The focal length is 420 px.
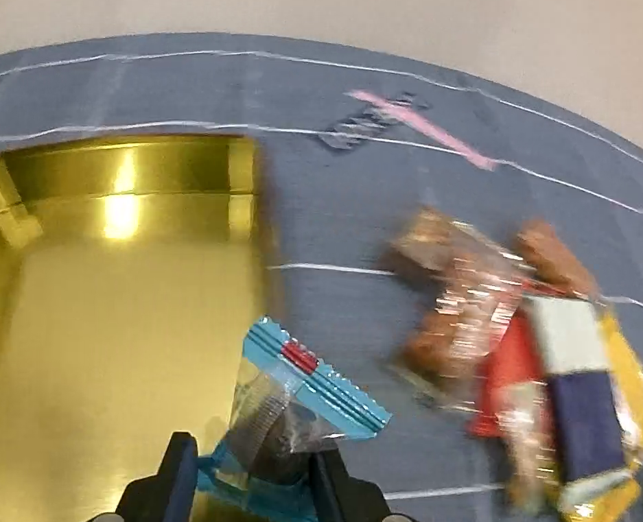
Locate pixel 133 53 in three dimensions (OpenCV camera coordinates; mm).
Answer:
(-173, -216, 355)

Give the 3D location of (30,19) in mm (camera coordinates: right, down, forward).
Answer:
(-298, -290, 330)

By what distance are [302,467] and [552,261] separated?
248 mm

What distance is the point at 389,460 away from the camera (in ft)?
0.616

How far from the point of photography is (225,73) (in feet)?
1.137

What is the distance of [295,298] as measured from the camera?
9.00 inches

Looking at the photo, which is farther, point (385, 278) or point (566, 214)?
point (566, 214)

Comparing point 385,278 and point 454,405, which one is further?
point 385,278

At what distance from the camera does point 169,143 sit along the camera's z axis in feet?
0.720

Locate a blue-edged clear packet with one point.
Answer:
(294, 407)

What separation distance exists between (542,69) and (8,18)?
24.39 inches

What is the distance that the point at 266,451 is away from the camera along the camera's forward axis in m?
0.103

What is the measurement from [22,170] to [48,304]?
3.47 inches

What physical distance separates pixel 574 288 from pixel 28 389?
1.134ft

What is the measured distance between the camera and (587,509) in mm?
173

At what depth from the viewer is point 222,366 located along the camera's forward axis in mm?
196

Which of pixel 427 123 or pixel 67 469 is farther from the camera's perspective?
pixel 427 123

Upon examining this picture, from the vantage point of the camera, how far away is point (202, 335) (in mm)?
203
